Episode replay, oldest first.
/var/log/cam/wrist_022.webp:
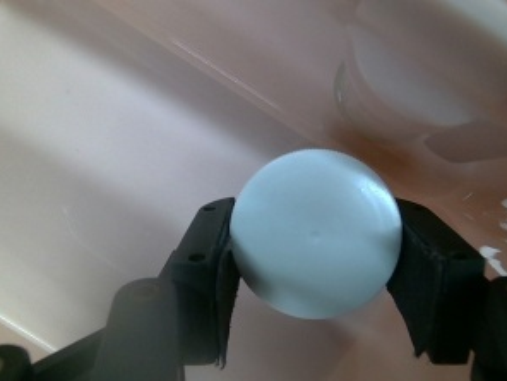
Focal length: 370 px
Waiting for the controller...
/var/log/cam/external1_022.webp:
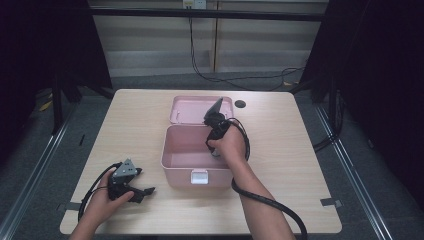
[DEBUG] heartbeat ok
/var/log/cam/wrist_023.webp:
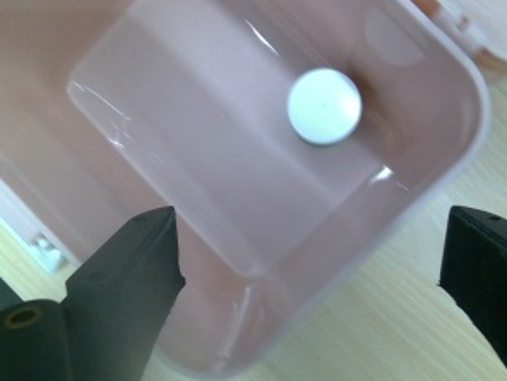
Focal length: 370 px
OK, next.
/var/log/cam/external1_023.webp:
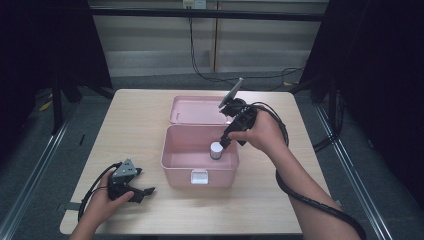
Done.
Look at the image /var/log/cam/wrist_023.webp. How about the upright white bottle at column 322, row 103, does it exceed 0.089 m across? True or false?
false
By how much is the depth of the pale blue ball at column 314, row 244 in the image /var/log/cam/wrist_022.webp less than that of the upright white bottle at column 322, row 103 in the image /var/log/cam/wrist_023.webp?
0.117 m
